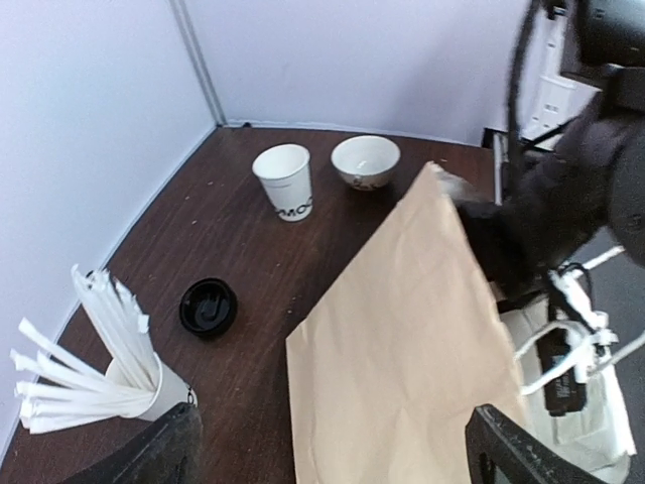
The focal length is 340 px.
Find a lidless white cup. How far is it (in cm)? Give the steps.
Position in the image: (283, 171)
Edges: (280, 145), (284, 220)
Size in pixels = sqrt((284 - 280)^2 + (220 - 145)^2) = 75 px
Actual size: about 12.7 cm
Distance = focal length * actual size / size in pixels = 340 * 12.7 / 75 = 57.6 cm
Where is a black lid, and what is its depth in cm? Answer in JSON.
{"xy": [209, 303], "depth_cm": 48.4}
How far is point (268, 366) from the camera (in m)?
0.43
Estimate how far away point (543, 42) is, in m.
0.30
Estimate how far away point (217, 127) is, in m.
0.89
